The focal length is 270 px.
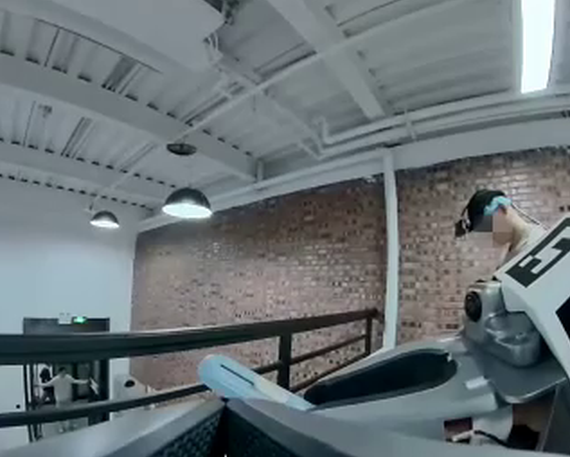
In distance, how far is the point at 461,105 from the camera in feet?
7.541

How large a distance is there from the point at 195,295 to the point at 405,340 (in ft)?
11.589

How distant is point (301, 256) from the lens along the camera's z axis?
3.605 meters

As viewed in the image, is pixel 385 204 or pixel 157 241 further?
pixel 157 241

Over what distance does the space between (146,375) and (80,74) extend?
19.768 feet

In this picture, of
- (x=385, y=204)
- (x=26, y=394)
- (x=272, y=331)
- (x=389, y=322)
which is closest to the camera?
(x=272, y=331)

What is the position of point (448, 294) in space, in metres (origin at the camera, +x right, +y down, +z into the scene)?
(1.649, 0.601, 2.565)

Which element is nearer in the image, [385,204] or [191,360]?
[385,204]

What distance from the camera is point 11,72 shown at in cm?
152.9

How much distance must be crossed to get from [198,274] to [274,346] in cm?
199.8

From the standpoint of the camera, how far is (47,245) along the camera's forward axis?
443.3 centimetres

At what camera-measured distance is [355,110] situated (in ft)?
10.107

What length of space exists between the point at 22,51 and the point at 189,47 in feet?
5.391

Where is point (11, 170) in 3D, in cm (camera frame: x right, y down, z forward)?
(-498.6, -133.2, 355.9)

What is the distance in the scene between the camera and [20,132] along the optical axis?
2.616m

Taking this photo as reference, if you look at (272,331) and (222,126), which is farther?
(222,126)

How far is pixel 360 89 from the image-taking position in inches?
91.20

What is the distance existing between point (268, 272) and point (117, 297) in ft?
14.672

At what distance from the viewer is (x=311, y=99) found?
291.4 cm

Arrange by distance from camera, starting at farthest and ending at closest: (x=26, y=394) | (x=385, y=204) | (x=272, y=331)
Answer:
(x=26, y=394), (x=385, y=204), (x=272, y=331)

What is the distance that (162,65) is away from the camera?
184.3 cm

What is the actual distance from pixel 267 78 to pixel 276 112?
0.471 m

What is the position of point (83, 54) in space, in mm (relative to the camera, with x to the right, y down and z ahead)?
(-1696, -1658, 1868)
